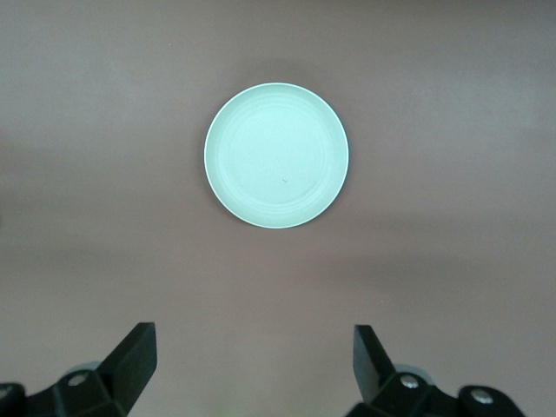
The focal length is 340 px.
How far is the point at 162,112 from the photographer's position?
53.2 centimetres

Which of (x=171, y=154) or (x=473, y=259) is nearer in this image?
(x=171, y=154)

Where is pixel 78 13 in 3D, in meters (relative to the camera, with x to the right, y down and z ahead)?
(-0.302, -0.295, 0.499)

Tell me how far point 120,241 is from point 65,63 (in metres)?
0.290

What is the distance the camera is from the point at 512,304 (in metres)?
0.597

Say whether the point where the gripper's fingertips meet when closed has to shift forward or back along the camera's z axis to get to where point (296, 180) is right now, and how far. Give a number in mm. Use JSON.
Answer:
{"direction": "forward", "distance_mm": 387}

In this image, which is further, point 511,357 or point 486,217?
point 511,357

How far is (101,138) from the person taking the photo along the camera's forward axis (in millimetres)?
537

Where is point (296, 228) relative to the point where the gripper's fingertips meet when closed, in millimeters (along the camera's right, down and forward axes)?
(39, -27, 407)

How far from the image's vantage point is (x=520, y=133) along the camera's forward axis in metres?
0.547

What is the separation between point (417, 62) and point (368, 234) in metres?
0.286

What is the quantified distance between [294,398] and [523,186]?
21.82 inches

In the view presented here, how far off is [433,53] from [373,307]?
43.1 centimetres

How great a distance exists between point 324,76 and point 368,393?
0.492 meters

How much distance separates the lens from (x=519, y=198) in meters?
0.565

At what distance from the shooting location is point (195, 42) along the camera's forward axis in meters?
0.512

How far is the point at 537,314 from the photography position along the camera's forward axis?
602mm

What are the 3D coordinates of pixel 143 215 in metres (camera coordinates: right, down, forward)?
(-0.229, 0.010, 0.563)

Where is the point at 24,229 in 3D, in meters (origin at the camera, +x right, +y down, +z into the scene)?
(-0.432, 0.034, 0.562)

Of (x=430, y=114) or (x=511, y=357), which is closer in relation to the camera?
(x=430, y=114)

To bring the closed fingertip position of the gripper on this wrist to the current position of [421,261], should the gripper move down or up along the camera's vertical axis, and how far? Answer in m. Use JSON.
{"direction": "down", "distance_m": 0.029}

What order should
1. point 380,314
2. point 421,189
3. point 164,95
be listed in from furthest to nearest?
point 380,314
point 421,189
point 164,95

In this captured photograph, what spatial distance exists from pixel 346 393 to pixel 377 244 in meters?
0.294

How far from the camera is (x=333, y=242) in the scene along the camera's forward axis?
1.891 ft

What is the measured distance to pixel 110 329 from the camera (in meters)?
0.600

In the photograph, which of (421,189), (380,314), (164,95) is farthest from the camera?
(380,314)

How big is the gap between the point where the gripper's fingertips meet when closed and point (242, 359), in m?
0.500
